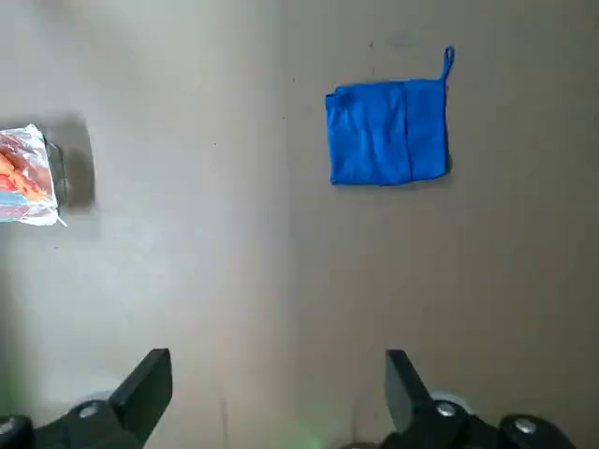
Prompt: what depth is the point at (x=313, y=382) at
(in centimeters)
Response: 62.8

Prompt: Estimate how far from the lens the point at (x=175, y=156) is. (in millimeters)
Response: 580

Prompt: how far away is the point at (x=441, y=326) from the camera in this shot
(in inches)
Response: 23.0

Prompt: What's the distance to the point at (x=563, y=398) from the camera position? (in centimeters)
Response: 58.6

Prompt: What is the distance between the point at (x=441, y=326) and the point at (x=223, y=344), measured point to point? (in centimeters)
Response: 36.9

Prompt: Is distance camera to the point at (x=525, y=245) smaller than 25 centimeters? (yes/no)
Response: No.

